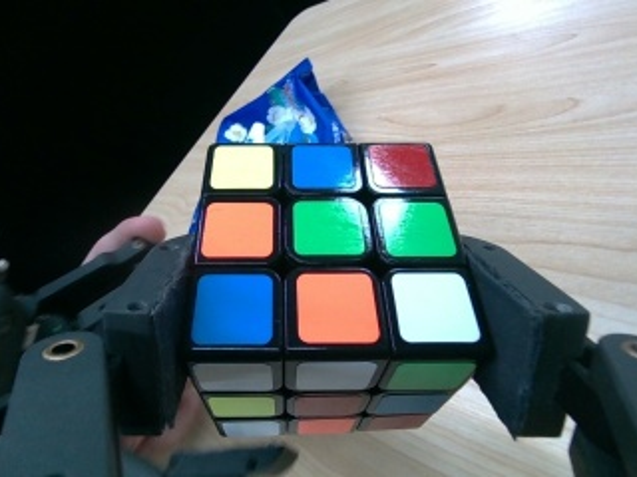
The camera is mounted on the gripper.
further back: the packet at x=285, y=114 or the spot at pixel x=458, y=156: the packet at x=285, y=114
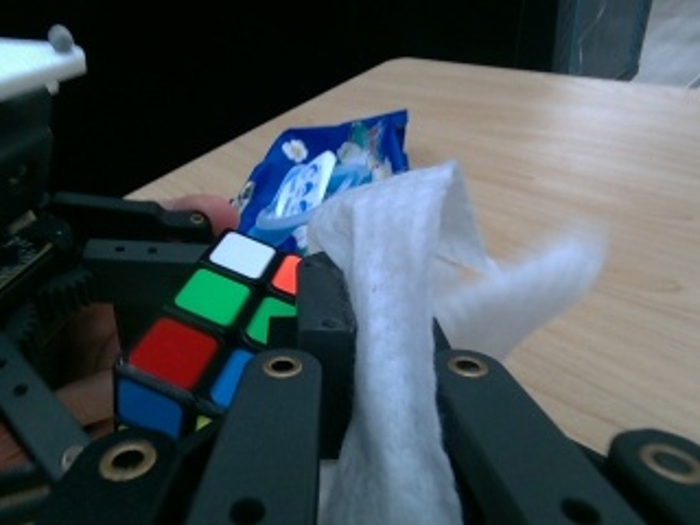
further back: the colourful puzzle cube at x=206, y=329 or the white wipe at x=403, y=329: the colourful puzzle cube
